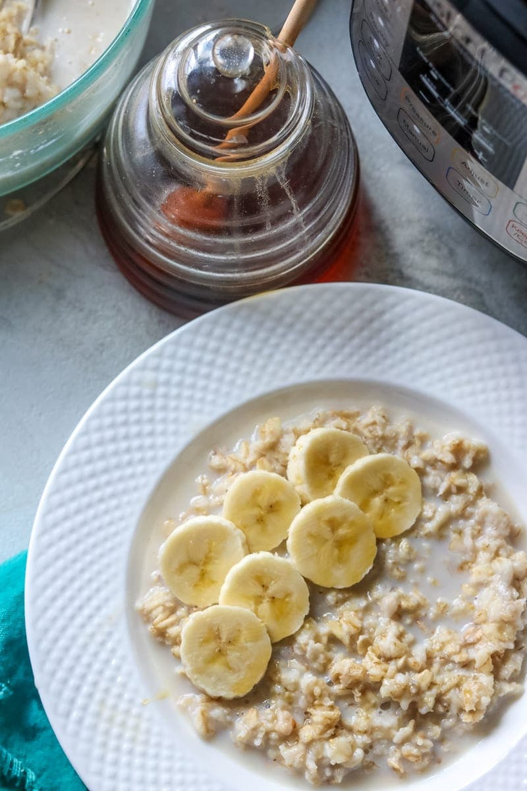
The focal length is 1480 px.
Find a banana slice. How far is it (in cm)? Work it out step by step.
Pixel: (224, 650)
Edges: (211, 606), (240, 697)
Apparent span = √((240 - 211)² + (697 - 606)²) = 96 px
Actual span ≈ 3.3 cm
Depth = focal length · actual span / apparent span = 1480 · 3.3 / 96 = 50.9 cm
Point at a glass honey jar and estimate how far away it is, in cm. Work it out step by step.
Pixel: (225, 171)
Edges: (182, 312), (268, 29)
Apparent span = √((268 - 182)² + (312 - 29)²) = 296 px
Actual span ≈ 10.8 cm
Depth = focal length · actual span / apparent span = 1480 · 10.8 / 296 = 54.0 cm
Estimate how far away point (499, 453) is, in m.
0.547
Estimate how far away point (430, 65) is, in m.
0.464
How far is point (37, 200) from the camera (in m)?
0.579
